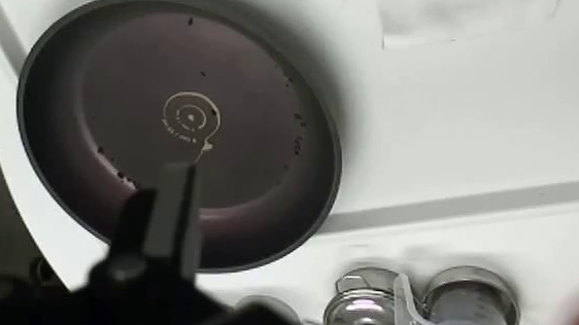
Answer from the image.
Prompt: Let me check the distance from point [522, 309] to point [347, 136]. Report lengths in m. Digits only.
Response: 0.276

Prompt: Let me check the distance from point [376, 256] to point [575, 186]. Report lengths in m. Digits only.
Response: 0.214

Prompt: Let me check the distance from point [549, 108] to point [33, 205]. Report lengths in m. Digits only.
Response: 0.566

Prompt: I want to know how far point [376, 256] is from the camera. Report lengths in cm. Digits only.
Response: 81.1

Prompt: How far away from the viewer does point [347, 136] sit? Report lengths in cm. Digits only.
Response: 73.0

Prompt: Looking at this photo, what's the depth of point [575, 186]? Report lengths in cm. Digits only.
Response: 71.0

